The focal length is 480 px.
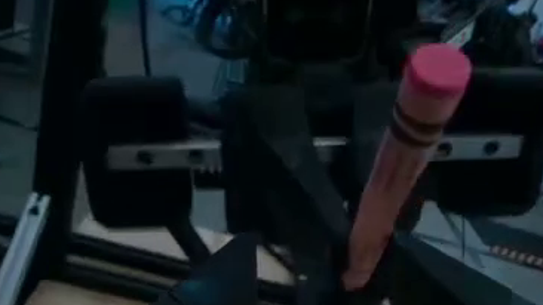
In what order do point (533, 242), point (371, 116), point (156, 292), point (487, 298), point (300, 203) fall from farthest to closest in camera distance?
1. point (533, 242)
2. point (156, 292)
3. point (371, 116)
4. point (300, 203)
5. point (487, 298)

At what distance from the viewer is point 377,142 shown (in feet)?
0.54

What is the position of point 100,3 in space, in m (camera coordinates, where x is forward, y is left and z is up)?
(0.436, 0.153, 0.133)

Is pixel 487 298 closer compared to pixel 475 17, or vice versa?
pixel 487 298

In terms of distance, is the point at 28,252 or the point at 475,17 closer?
the point at 475,17

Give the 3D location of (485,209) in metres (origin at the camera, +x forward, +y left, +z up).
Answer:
(0.212, -0.095, -0.025)

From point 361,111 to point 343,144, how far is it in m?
0.02

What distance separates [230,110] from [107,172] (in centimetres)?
6.0

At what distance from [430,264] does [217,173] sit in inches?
4.87

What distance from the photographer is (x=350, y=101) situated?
0.19 m

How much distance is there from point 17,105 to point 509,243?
10.225ft

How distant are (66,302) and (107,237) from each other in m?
0.12

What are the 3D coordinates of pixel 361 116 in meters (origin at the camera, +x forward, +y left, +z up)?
(0.175, -0.032, 0.013)

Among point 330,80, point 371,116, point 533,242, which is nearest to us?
point 371,116

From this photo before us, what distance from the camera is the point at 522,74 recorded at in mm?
190

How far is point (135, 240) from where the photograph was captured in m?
0.64

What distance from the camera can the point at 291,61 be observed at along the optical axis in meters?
0.21

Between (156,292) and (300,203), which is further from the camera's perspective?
(156,292)

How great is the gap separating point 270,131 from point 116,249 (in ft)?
1.63

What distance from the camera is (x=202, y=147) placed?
0.624 feet

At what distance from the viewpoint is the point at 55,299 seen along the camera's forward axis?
1.709 ft

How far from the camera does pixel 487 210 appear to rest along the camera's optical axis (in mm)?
212

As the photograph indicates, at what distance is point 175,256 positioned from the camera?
624 millimetres
